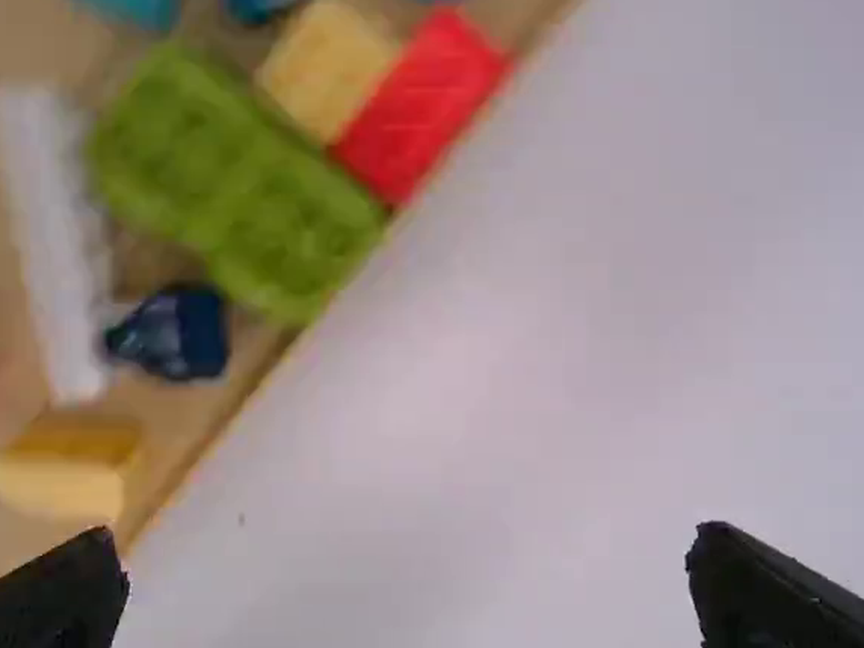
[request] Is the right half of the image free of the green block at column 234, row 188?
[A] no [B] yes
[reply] [B] yes
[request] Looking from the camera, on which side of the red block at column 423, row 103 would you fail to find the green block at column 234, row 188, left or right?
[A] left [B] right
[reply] [B] right
